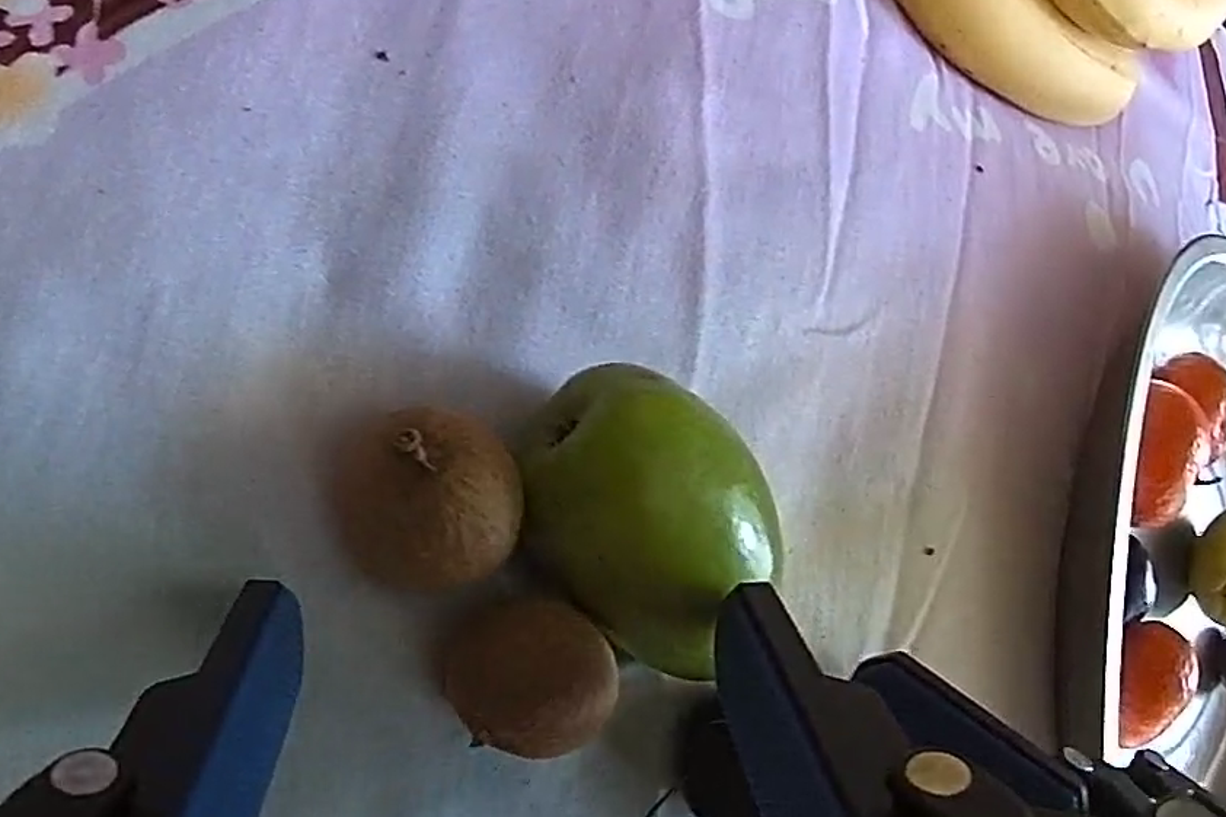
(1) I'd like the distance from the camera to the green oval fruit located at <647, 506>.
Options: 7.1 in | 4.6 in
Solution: 4.6 in
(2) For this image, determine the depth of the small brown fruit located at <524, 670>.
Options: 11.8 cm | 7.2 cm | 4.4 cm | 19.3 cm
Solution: 11.8 cm
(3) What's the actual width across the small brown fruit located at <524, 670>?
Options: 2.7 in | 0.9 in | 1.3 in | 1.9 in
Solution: 0.9 in
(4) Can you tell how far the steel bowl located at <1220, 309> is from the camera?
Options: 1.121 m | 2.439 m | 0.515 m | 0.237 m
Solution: 0.237 m
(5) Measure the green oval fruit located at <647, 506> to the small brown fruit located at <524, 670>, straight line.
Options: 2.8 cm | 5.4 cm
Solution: 2.8 cm
